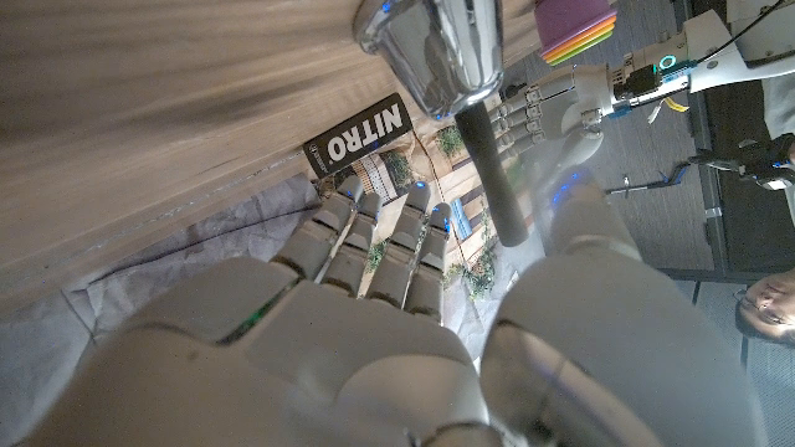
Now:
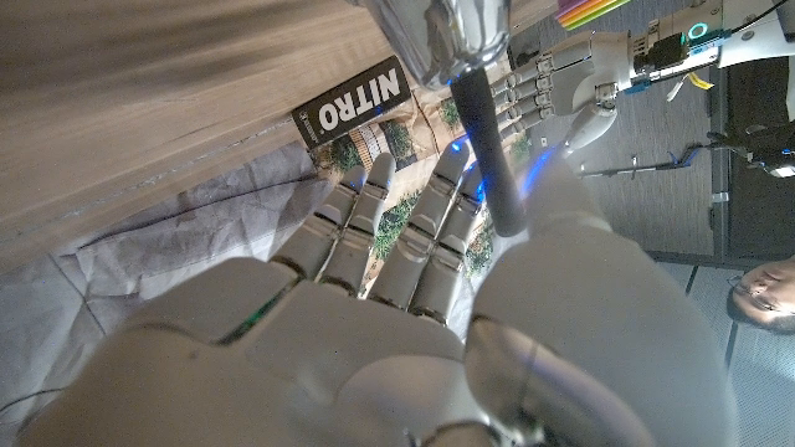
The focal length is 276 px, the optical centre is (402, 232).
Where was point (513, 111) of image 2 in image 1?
[507, 137]
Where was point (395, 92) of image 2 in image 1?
[398, 124]
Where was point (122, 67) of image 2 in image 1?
[180, 111]
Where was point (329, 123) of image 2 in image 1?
[337, 154]
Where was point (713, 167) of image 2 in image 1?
[703, 183]
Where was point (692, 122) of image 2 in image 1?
[677, 142]
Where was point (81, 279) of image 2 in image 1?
[90, 315]
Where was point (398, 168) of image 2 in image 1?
[398, 195]
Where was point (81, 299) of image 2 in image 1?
[88, 335]
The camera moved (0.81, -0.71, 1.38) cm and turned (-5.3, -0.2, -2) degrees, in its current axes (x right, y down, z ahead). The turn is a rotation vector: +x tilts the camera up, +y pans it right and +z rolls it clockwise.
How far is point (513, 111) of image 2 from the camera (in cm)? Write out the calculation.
Same point in image 1: (507, 137)
Lens distortion: small, but non-square pixels can throw off triangulation
Depth by eye ≈ 44.2 cm
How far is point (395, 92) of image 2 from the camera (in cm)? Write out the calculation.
Same point in image 1: (398, 124)
Lens distortion: small, but non-square pixels can throw off triangulation
Depth by eye ≈ 30.0 cm
